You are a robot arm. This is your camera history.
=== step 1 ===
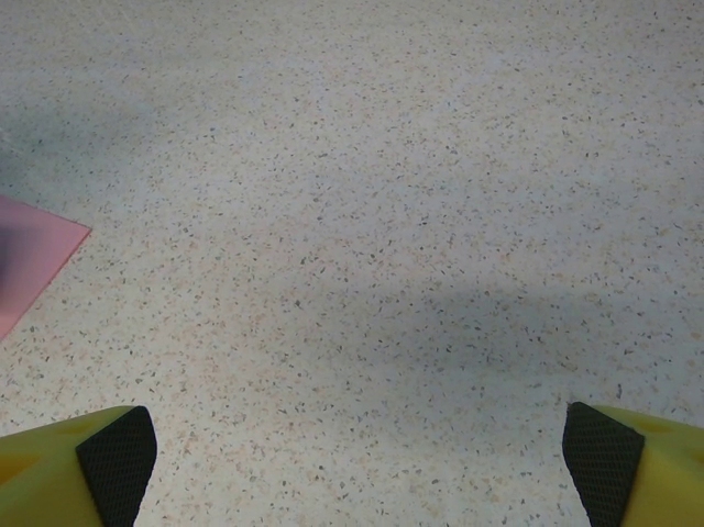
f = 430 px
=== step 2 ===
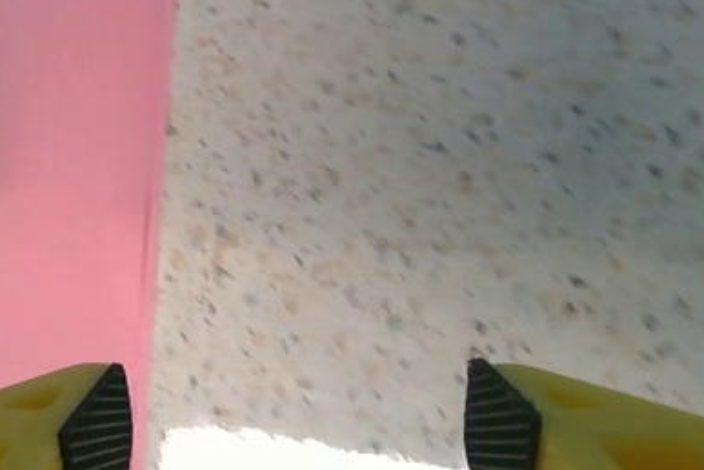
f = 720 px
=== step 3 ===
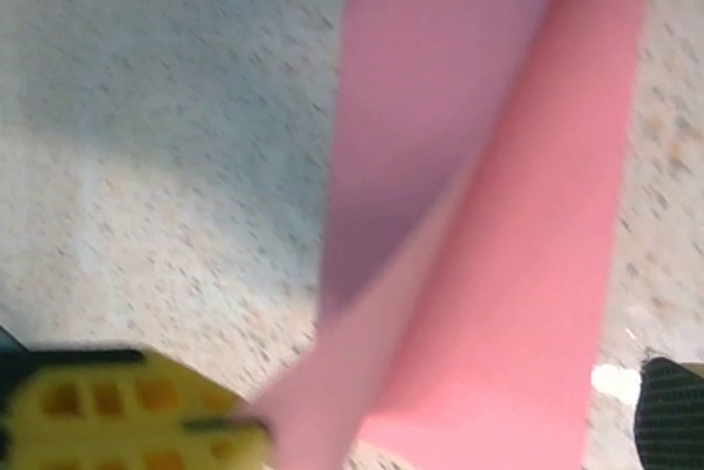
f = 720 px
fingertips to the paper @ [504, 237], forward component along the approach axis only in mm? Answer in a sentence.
The approach-axis offset between the TCP and the paper @ [504, 237] is 97 mm.

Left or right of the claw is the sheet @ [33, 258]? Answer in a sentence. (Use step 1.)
With the gripper as reference, the sheet @ [33, 258] sits to the left.

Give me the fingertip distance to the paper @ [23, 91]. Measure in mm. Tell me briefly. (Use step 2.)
The paper @ [23, 91] lies roughly 129 mm from the fingertips.

